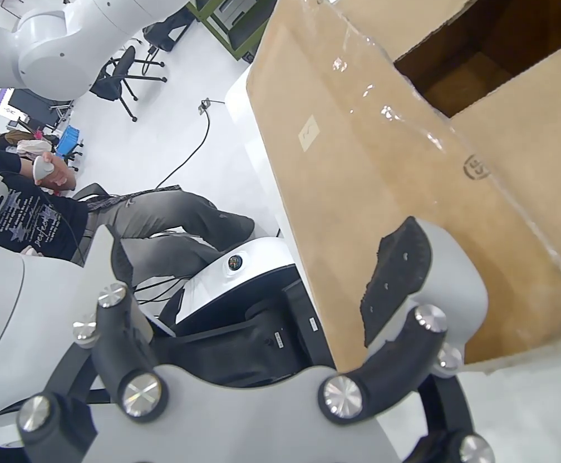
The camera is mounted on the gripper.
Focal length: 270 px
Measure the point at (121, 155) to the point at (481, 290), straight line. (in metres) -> Around 3.001 metres
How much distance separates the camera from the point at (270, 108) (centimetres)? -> Around 26.4 centimetres
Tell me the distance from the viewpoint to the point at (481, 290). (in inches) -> Around 3.0 inches
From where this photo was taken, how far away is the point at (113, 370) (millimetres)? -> Around 63 millimetres
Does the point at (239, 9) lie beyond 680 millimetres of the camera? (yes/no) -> Yes
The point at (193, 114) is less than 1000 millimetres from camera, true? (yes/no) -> No
